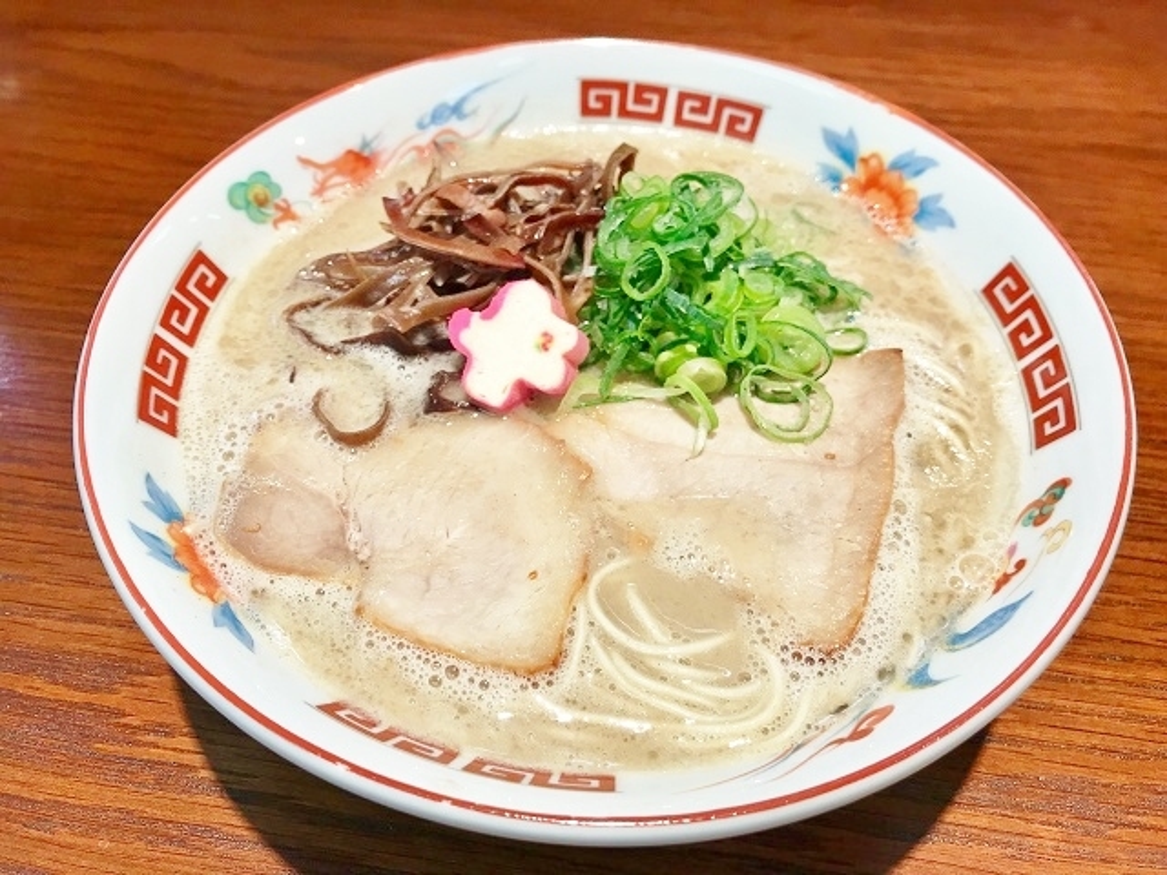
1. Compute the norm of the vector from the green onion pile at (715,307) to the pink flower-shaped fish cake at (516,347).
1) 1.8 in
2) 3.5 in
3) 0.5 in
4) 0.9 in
1
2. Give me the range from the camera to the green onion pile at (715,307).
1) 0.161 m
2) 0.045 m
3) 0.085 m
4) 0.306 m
4
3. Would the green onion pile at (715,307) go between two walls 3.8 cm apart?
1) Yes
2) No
2
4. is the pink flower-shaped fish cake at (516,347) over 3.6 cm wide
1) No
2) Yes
1
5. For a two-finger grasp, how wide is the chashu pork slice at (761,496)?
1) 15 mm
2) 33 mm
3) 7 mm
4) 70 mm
4
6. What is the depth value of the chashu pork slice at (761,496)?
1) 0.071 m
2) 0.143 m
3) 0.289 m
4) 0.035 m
3
